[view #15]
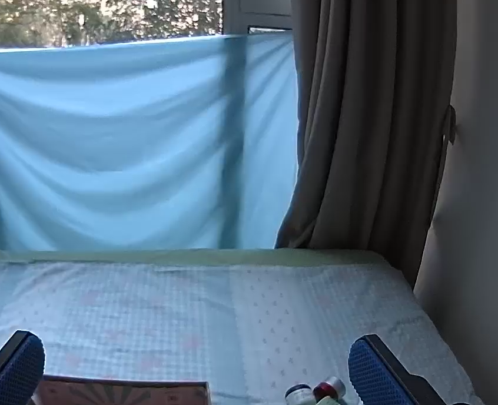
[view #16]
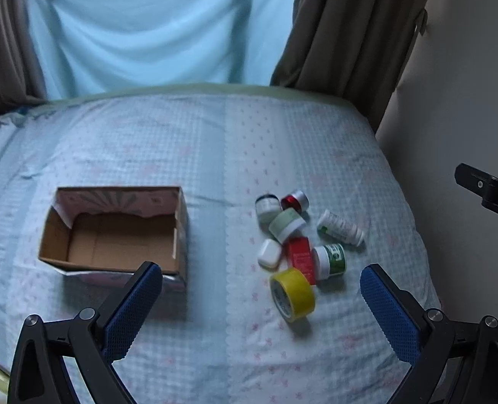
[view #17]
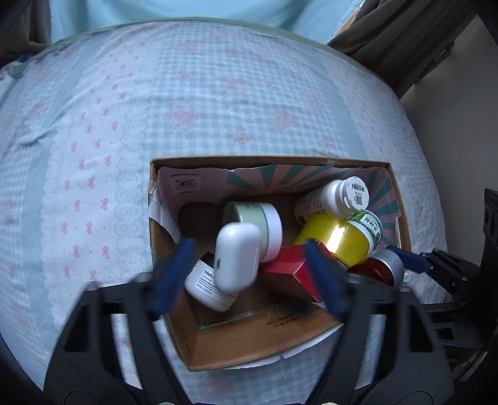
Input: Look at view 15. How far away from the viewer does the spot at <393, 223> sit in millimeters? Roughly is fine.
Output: 1122mm
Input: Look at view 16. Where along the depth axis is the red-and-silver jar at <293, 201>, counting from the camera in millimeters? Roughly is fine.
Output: 488mm
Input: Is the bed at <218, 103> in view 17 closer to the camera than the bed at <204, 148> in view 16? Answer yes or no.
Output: Yes
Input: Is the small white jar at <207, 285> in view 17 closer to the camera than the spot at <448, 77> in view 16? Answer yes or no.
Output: Yes
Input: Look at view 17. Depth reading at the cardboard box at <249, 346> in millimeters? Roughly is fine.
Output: 124mm
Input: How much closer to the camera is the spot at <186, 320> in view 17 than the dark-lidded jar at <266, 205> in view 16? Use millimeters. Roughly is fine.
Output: 346mm
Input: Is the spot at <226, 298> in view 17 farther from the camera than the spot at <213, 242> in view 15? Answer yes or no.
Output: No
